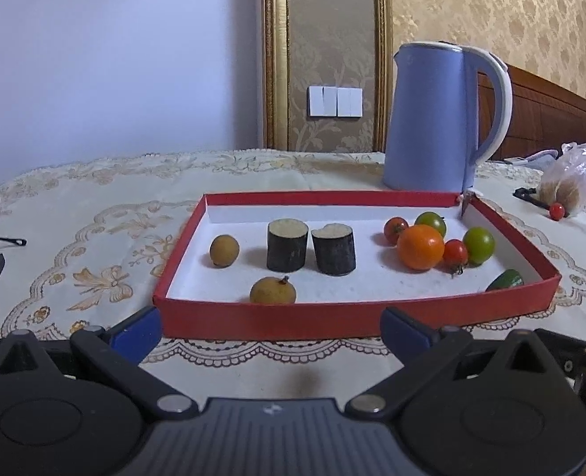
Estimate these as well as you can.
I need to know if point (245, 297) is closer than 0.5 m to the camera. Answer yes or no.
=> yes
I need to know if point (50, 75) is closer than 0.3 m to the camera. Answer yes or no.
=> no
I need to know if point (539, 197) is closer than 0.2 m to the camera. Answer yes or no.
=> no
I need to know if point (199, 205) is closer than 0.41 m to the camera. Answer yes or no.
=> yes
I need to know if point (264, 196) is closer than 0.1 m to the camera. Answer yes or no.
=> no
I need to know if point (214, 257) is closer than 0.19 m to the camera. Answer yes or no.
=> no
